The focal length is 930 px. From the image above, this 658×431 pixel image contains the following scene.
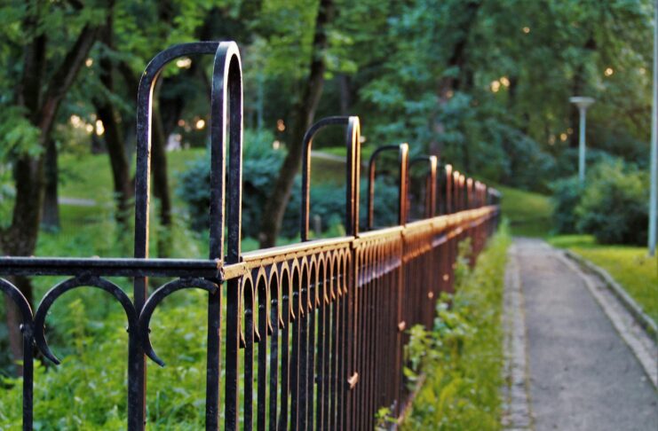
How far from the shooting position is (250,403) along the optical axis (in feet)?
8.39

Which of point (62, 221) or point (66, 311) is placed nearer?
point (66, 311)

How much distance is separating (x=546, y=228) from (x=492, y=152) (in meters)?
11.6

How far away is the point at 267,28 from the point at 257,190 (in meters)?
9.66

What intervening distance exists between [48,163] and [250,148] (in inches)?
264

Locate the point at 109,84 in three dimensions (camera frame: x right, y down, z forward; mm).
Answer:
(-3676, -2195, 15539)

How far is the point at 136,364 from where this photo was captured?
6.79 ft

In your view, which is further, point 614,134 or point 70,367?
point 614,134

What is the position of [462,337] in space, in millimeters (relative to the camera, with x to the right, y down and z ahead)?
(1173, 1075, 8164)

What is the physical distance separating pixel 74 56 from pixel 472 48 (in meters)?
20.5

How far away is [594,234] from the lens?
2842 centimetres

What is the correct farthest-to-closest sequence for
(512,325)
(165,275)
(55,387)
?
(512,325), (55,387), (165,275)

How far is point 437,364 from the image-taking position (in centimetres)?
703

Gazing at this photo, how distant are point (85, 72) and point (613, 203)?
18.9 m

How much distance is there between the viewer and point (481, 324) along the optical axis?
9.32 meters

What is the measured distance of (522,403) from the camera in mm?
7043

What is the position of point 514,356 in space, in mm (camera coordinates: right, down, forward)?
(1784, 1353, 8914)

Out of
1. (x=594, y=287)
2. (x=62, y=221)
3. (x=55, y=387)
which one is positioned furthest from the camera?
(x=62, y=221)

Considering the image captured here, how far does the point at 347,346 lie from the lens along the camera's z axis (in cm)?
394

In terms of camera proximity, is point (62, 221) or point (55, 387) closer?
point (55, 387)

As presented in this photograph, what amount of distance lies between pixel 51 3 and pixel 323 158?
124 ft

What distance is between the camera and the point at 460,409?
603cm

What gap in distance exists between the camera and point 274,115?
196ft
